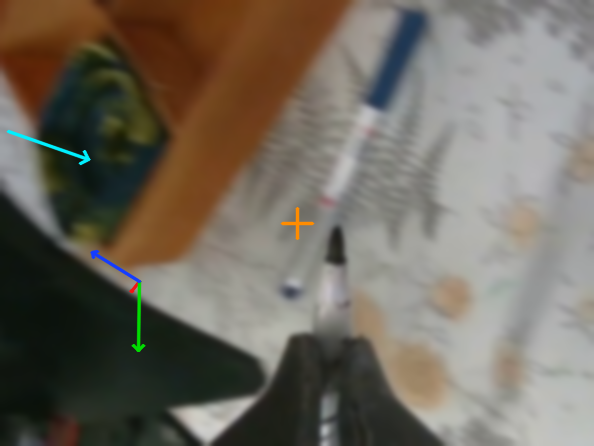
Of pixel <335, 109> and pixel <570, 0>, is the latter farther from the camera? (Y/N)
N
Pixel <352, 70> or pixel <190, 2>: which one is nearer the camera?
pixel <352, 70>
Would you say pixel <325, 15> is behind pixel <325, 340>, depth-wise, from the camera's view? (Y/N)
Y
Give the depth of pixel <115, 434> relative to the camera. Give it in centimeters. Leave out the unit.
41.4
